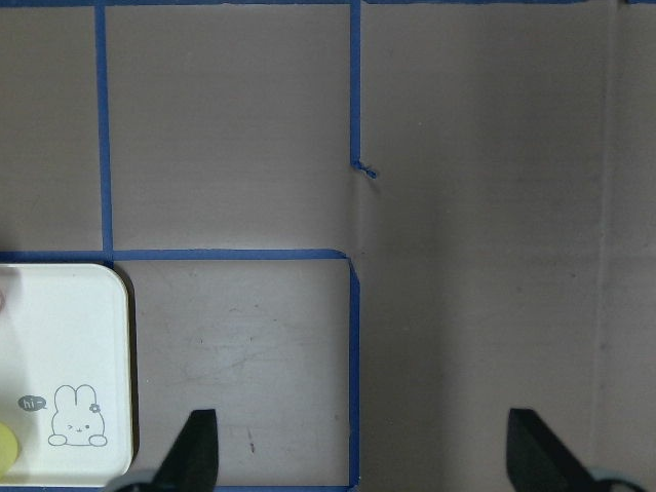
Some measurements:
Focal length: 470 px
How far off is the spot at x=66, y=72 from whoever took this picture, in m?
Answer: 0.452 metres
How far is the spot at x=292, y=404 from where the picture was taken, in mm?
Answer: 474 millimetres
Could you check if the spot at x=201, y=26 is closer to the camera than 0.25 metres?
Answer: No
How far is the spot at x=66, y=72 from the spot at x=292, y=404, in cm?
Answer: 38.8 centimetres
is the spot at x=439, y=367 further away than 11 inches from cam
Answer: Yes
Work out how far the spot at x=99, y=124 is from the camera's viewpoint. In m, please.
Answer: 0.455 metres
